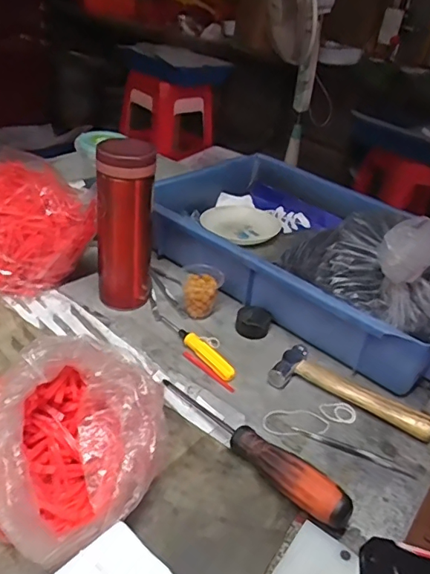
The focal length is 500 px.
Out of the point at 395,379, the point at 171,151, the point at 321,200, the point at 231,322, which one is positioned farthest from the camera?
the point at 171,151

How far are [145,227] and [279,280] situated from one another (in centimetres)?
15.7

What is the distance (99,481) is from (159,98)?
2096 mm

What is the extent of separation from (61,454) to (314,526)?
19.8 cm

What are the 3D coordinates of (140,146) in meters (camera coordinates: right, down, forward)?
(-0.074, -0.141, 0.500)

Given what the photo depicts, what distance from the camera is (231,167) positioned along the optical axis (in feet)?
2.774

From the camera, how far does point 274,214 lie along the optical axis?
83.8cm

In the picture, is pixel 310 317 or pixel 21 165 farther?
pixel 21 165

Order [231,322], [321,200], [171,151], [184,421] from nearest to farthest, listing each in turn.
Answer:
[184,421], [231,322], [321,200], [171,151]

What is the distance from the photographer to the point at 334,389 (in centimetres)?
50.3

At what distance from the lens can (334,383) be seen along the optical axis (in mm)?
507

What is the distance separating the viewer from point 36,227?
21.43 inches

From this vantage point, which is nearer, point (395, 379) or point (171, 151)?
point (395, 379)

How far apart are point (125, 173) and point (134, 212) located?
0.146 feet

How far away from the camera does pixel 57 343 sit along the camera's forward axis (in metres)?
0.390

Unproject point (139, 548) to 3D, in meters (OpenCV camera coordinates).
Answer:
(-0.047, 0.163, 0.318)

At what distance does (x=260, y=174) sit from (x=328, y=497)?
1.951 ft

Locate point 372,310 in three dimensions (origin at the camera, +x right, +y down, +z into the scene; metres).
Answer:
(0.156, 0.023, 0.498)

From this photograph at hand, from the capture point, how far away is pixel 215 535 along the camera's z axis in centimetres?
37.1

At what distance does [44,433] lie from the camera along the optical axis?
38.8 centimetres

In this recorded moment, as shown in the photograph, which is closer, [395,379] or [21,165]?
[395,379]

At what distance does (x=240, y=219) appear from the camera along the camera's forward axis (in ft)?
2.579

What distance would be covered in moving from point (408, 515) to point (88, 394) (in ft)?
0.889
